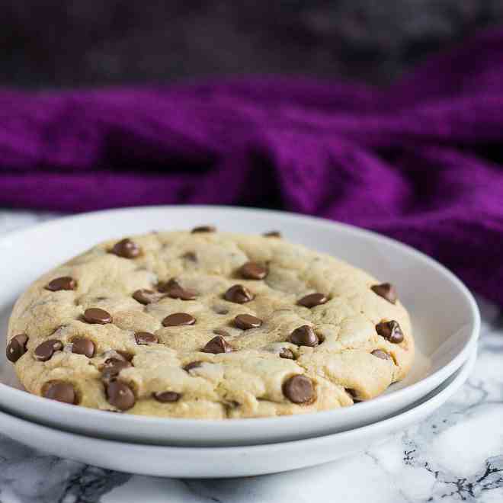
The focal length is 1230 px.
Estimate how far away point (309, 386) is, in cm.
37.7
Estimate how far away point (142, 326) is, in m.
0.408
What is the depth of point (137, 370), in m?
0.377
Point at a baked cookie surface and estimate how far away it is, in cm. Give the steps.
Pixel: (208, 328)
Endpoints: (10, 325), (409, 331)
Size in pixels = √((409 - 10)² + (331 - 325)²) = 399 px
Physical size ≈ 13.3 cm
Distance = focal length × physical size / size in pixels = 1230 × 13.3 / 399 = 41.0 cm
